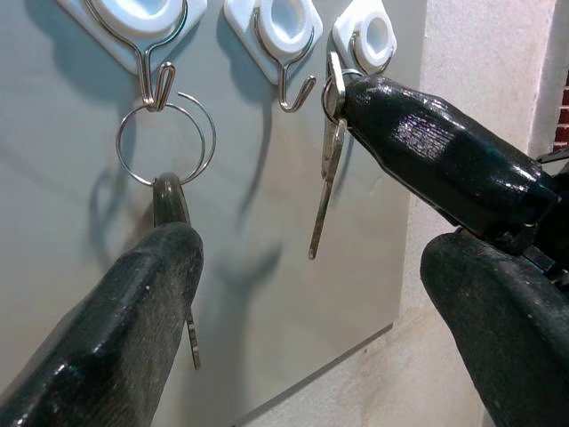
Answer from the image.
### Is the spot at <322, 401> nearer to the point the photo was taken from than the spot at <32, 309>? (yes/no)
No

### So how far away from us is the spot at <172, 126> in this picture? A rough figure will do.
It's roughly 142mm from the lens.

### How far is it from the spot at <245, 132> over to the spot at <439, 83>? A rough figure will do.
Somewhere around 187mm.

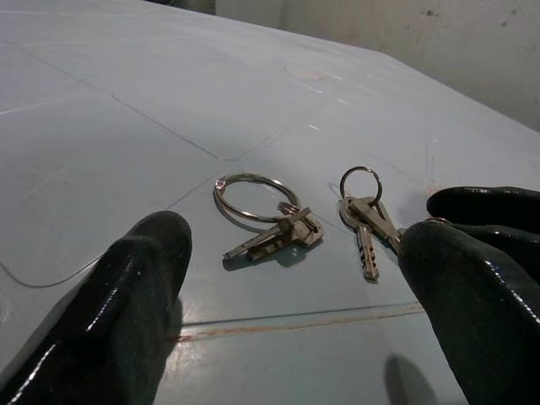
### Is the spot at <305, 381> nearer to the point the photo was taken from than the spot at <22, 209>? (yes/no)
Yes

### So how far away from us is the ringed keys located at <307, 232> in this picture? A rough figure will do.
It's roughly 153mm from the lens.

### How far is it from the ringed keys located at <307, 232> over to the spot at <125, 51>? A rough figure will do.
Somewhere around 296mm.

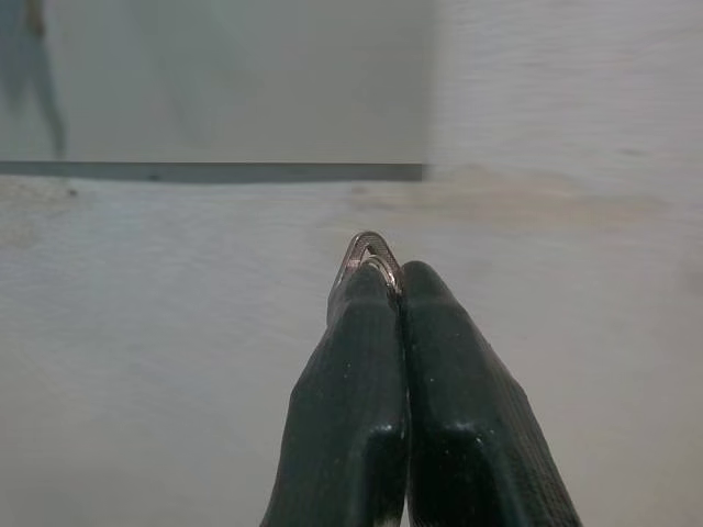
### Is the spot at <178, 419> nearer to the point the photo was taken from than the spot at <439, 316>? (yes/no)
No

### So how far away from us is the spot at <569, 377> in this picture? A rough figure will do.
It's roughly 277mm from the lens.

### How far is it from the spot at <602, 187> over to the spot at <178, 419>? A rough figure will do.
Somewhere around 319mm.

